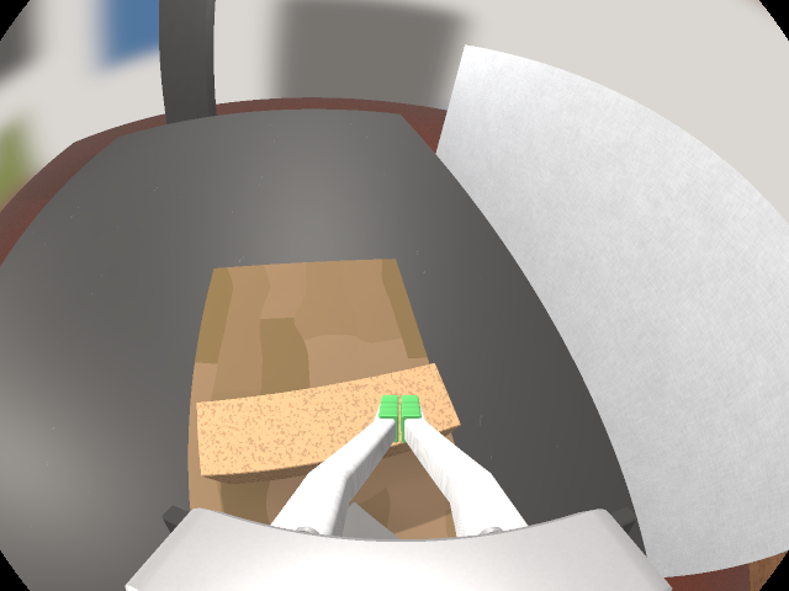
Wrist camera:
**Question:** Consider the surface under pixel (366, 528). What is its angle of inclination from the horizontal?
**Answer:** 0 degrees

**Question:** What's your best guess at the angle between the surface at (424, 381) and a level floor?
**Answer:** 0 degrees

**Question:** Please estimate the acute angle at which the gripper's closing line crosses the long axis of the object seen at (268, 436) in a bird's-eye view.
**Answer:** 18 degrees

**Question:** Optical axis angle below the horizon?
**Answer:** 48 degrees

